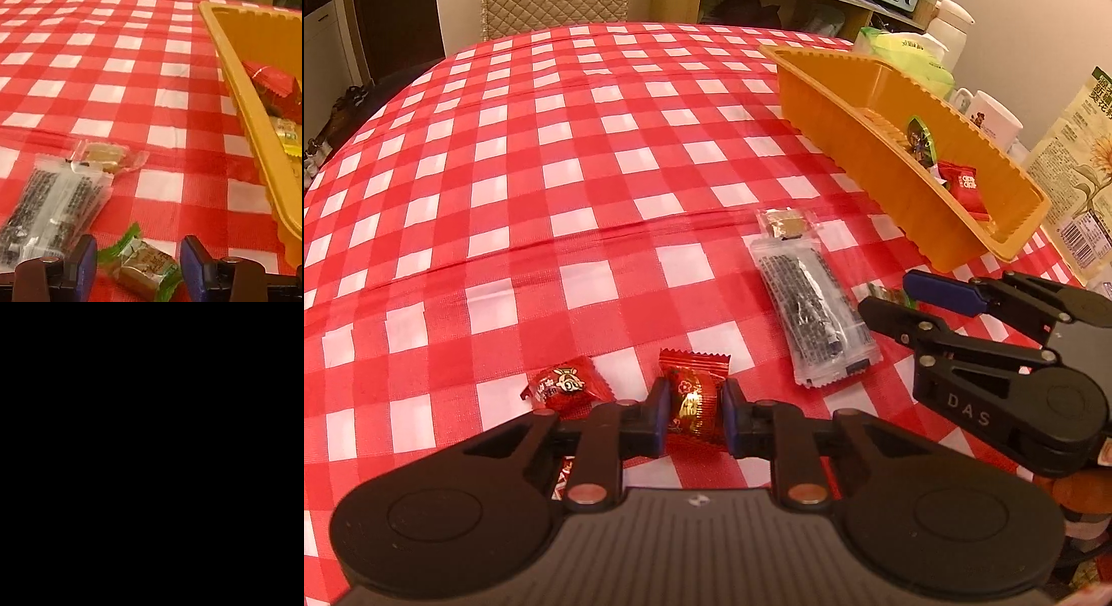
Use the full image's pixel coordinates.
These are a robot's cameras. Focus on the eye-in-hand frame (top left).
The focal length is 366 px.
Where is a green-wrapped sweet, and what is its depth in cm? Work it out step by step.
Location: (143, 266)
Edge pixels: (125, 288), (160, 250)
Size in pixels = √((160 - 125)² + (288 - 250)²) = 52 px
True size ≈ 2.5 cm
Distance = focal length · true size / size in pixels = 366 · 2.5 / 52 = 17.6 cm
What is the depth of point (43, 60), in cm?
35.8
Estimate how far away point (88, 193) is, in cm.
19.5
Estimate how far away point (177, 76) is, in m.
0.337
